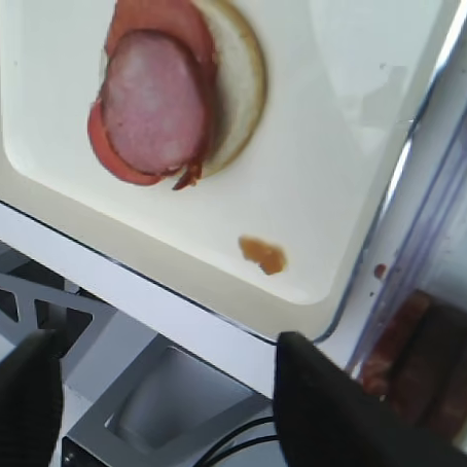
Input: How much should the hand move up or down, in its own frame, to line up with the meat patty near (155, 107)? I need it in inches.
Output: up: 2
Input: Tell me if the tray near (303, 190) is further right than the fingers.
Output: Yes.
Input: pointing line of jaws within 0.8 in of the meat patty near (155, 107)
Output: No.
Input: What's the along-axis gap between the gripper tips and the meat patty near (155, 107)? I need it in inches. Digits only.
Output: 5
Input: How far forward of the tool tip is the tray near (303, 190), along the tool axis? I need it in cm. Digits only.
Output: 12
